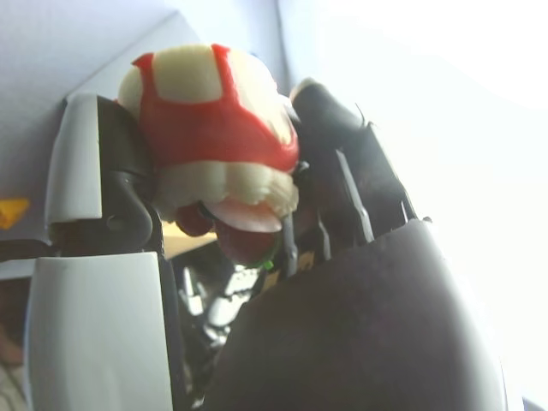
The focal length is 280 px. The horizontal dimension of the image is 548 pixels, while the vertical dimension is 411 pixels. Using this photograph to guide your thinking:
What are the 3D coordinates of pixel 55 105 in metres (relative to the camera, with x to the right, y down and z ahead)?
(-0.230, -0.109, 0.268)

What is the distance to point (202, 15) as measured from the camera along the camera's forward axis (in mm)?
291

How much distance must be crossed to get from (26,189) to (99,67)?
0.188 m

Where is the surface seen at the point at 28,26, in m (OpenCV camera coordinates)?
(-0.197, -0.144, 0.201)

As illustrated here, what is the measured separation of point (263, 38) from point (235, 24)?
5.8cm

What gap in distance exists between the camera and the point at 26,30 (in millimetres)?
203

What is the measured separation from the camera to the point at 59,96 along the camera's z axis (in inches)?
10.35

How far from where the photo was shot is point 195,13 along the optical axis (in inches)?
11.18

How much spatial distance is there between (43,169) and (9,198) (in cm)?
5.6

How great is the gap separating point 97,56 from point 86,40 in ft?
0.059

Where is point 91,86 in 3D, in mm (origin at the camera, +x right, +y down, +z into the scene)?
(-193, -126, 266)

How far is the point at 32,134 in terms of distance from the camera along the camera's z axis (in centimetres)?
27.8

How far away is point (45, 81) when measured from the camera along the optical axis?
24.4cm

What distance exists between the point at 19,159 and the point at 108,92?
13.2 cm

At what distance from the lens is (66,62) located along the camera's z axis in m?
0.242

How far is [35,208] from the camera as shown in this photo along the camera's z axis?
0.370m

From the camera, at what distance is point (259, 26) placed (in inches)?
13.97
